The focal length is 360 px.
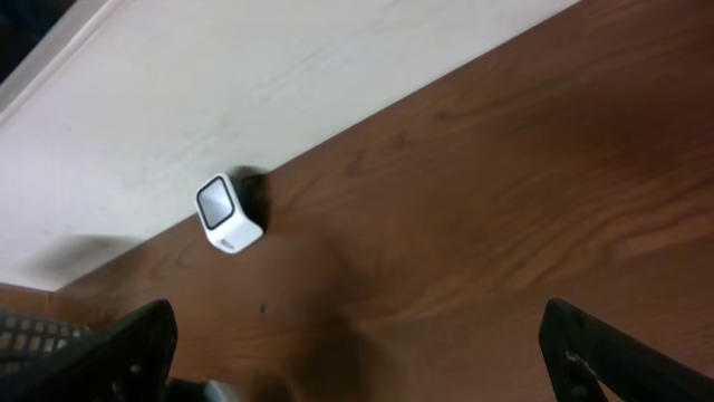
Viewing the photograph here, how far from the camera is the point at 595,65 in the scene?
1.478ft

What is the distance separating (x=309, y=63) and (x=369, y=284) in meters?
0.330

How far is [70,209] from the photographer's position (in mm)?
747

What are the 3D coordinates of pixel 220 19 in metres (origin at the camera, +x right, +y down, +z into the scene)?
(-0.172, -0.232, 0.464)

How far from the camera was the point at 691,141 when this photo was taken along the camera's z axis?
36.6 cm

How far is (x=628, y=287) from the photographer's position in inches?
13.61

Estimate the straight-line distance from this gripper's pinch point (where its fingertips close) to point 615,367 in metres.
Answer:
0.057

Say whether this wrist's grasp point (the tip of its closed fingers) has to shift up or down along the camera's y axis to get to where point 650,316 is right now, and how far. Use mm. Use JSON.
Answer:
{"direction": "down", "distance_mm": 72}

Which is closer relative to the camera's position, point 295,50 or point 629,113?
point 629,113

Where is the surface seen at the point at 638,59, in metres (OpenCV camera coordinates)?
(0.338, -0.166, 0.425)

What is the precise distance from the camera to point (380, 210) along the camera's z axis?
0.541 meters

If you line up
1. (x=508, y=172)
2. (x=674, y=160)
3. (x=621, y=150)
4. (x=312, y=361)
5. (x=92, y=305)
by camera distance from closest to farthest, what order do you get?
1. (x=674, y=160)
2. (x=621, y=150)
3. (x=508, y=172)
4. (x=312, y=361)
5. (x=92, y=305)

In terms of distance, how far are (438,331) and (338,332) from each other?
14.3cm

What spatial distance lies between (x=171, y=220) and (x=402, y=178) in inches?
22.53

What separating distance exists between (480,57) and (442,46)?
0.217 ft

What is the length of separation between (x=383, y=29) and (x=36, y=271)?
1083 millimetres

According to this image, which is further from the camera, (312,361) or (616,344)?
(312,361)

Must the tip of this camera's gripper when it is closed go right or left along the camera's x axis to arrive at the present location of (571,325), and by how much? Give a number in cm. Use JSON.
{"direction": "right", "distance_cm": 5.0}

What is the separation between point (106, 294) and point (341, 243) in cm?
70.2

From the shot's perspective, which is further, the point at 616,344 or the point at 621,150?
the point at 621,150

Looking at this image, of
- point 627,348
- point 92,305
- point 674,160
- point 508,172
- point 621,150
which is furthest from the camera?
point 92,305

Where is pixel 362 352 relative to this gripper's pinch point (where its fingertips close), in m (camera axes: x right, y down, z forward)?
(0.011, 0.163, 0.372)

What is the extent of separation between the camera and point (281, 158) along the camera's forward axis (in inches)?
27.41

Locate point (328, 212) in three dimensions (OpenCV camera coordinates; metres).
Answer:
(-0.041, 0.022, 0.596)

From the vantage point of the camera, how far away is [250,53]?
1.663ft

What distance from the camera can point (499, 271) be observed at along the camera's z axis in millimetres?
416

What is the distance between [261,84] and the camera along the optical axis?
1.807ft
